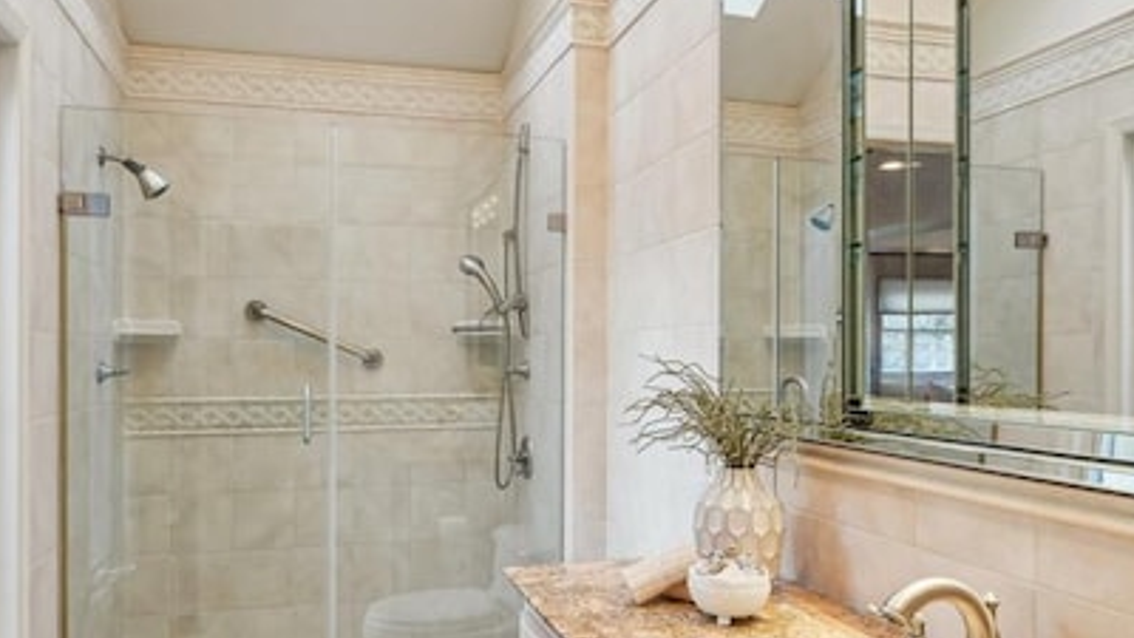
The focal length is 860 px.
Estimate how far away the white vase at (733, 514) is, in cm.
150.1
